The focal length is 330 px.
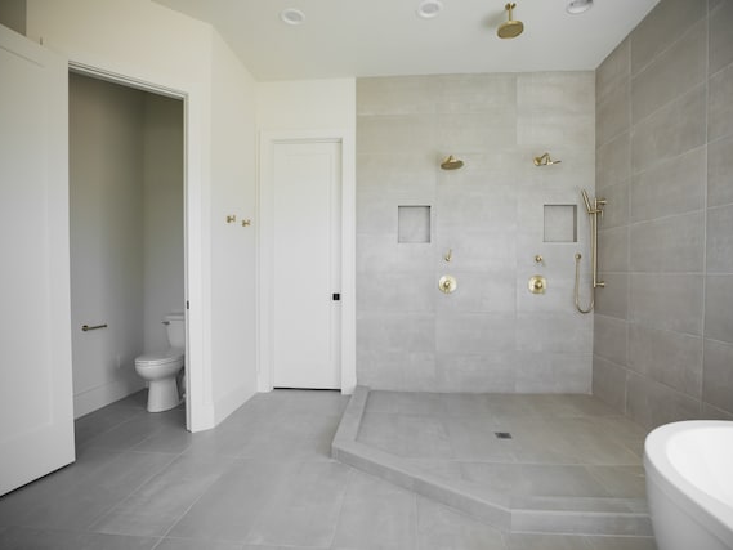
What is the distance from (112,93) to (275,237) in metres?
1.71

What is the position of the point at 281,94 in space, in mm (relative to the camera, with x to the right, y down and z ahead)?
(-723, -1550, 2867)

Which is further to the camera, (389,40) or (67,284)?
(389,40)

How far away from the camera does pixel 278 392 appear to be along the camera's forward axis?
9.55ft

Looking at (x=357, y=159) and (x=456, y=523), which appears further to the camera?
(x=357, y=159)

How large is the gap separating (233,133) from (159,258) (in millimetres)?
1373

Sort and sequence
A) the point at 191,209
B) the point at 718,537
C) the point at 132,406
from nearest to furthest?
the point at 718,537 < the point at 191,209 < the point at 132,406

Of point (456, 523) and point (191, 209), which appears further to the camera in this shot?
point (191, 209)

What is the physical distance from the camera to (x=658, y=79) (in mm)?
1944

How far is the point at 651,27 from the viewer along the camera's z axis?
1.99 meters

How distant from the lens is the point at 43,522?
144cm

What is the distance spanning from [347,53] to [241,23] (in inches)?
28.8

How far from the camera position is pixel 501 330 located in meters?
2.69

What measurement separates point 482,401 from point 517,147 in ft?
6.74

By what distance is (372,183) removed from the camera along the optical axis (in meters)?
2.78

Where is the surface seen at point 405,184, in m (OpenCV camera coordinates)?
(0.33, -0.75, 2.75)

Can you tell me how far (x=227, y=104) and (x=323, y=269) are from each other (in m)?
1.44

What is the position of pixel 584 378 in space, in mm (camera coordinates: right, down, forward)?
(1785, 842, 2640)

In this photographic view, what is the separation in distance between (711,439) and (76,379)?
11.5ft

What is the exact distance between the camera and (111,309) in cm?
276

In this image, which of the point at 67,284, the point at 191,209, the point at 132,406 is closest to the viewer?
the point at 67,284

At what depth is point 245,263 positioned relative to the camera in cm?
273

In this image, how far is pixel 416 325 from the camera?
9.08 feet
